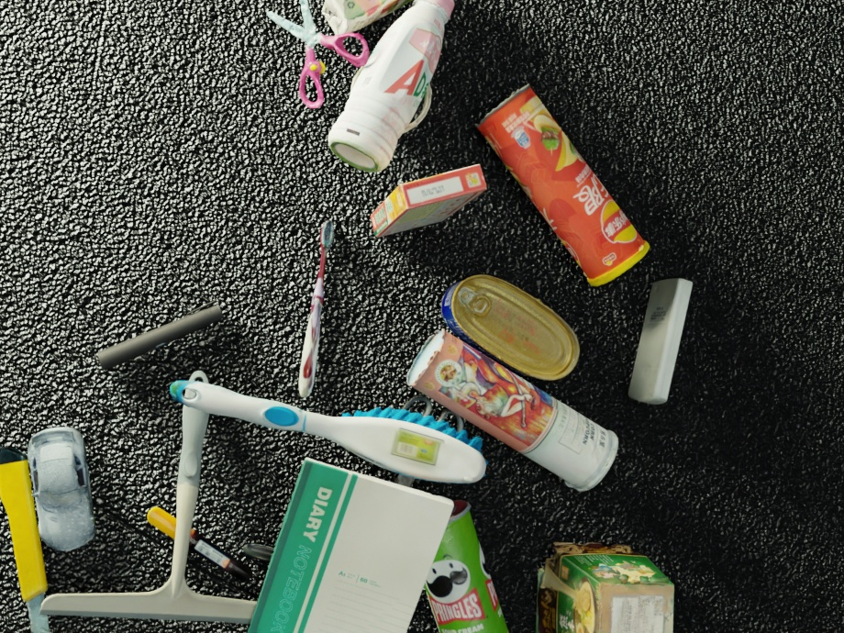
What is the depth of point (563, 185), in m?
0.85
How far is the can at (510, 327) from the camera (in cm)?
88.2
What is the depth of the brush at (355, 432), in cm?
82.8
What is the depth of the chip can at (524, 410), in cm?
86.8
